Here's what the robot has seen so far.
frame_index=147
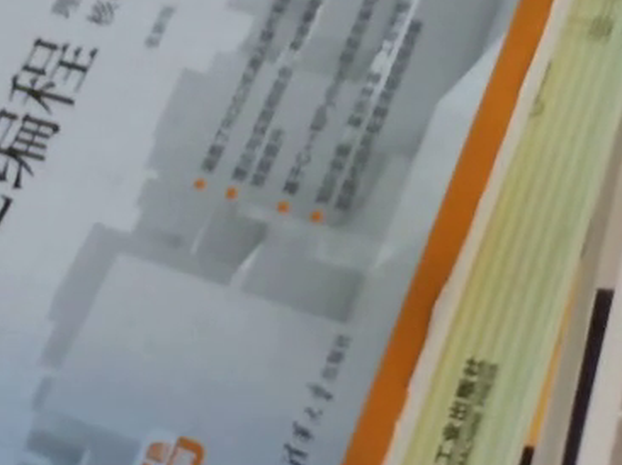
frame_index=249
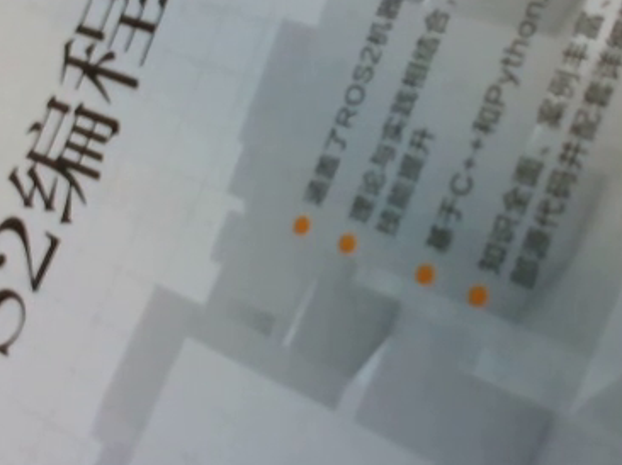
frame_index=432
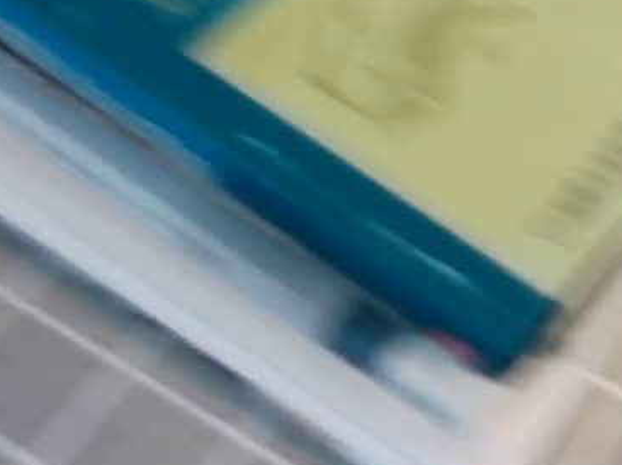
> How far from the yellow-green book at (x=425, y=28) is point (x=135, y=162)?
9.1 cm.
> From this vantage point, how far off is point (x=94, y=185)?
31.1 cm.
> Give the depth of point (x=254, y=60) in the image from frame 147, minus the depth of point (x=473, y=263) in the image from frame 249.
11.1 cm.
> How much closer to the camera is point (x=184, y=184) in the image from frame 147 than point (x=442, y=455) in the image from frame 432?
4.0 cm.
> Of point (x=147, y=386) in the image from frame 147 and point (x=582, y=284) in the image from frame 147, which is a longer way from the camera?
Point (x=582, y=284) in the image from frame 147.
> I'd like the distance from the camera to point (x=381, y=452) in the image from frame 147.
20.2 cm.
